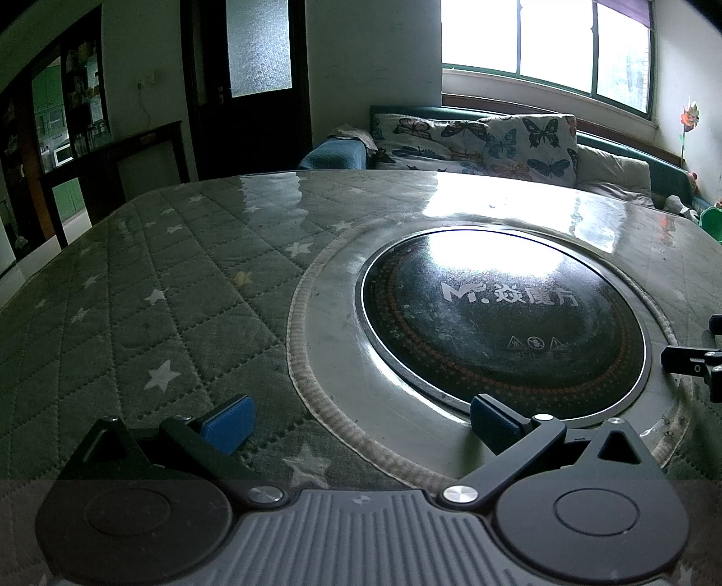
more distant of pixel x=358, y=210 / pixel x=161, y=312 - pixel x=358, y=210
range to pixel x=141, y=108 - 1684 mm
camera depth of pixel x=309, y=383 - 173 mm
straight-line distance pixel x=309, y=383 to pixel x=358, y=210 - 247 mm
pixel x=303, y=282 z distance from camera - 249 mm
